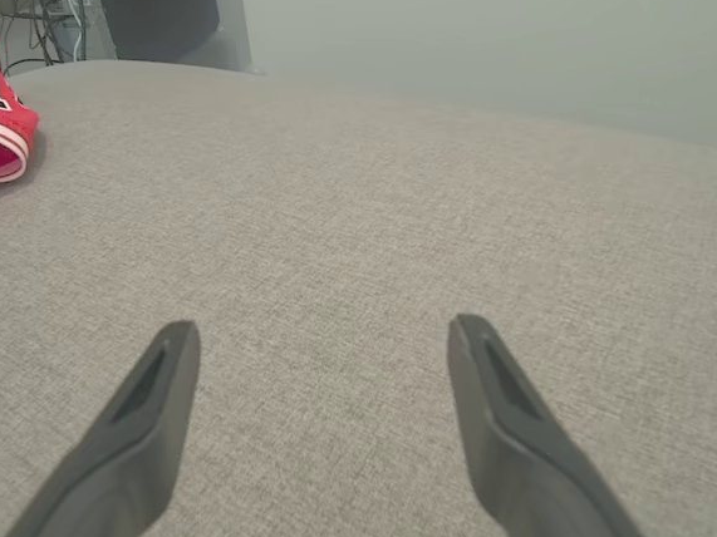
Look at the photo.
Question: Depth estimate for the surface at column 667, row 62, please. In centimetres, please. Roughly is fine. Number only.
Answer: 53

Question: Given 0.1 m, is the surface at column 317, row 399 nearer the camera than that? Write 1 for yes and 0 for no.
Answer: 0

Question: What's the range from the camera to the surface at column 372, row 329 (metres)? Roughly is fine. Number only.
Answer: 0.20

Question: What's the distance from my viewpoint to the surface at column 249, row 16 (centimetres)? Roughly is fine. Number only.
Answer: 70

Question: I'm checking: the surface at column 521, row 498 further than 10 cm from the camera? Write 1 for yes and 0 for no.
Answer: 0

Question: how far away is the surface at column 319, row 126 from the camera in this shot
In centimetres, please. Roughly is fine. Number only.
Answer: 35

